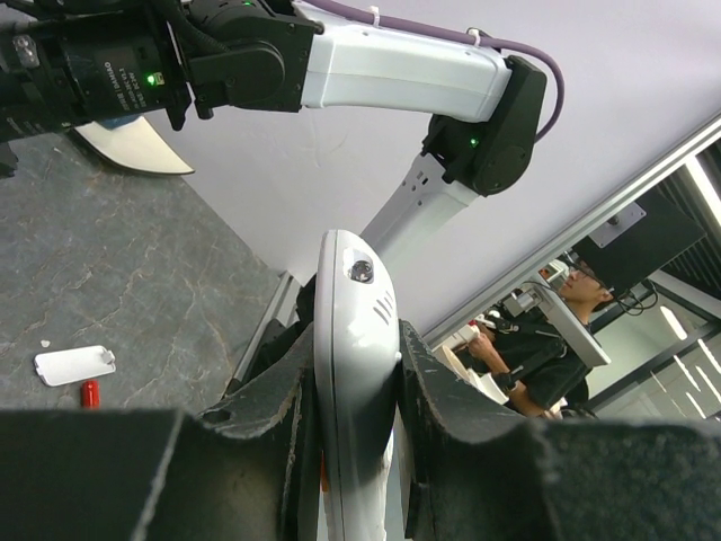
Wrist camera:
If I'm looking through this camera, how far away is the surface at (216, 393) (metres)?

About 0.464 m

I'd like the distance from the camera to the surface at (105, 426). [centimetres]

About 3.3 cm

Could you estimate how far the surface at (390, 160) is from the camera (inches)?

About 31.2 in

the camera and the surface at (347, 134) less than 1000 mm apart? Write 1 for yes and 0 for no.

1

